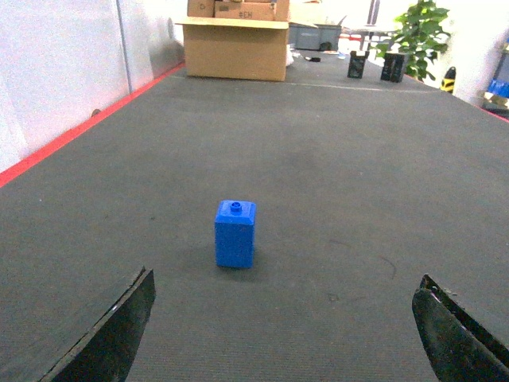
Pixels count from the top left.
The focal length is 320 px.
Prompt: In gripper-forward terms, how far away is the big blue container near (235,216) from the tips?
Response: roughly 23.0 centimetres

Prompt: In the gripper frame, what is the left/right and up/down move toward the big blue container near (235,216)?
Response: left 3.6 centimetres and down 13.5 centimetres

